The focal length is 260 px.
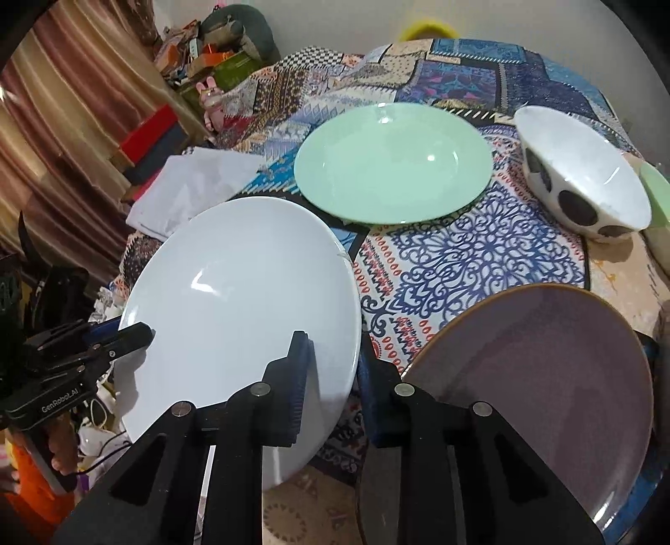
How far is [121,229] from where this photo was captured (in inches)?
44.81

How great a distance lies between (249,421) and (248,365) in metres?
0.079

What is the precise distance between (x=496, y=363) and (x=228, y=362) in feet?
0.488

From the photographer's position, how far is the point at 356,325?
0.111m

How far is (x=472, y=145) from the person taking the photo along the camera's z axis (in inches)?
7.19

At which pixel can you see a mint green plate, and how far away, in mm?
(394,162), 211 mm

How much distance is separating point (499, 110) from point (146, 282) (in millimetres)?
450

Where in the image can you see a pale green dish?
[655,197]

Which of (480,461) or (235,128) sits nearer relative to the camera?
(480,461)

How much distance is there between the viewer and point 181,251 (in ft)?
0.584

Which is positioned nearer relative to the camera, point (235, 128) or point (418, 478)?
point (418, 478)

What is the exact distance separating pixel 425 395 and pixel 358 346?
0.129ft

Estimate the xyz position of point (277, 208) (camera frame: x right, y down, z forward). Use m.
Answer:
(-0.031, -0.043, 0.155)

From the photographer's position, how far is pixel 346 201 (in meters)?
0.193

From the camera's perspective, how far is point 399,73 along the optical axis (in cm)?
43.3

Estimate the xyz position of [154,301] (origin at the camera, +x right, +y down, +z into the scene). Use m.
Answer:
(-0.138, 0.018, 0.173)

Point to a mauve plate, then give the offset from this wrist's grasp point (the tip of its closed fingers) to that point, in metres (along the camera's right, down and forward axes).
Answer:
(532,373), offset (0.101, 0.011, -0.037)

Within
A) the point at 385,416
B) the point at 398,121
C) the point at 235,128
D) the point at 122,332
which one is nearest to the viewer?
the point at 385,416

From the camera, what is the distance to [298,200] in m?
0.219

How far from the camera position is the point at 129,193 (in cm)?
72.4
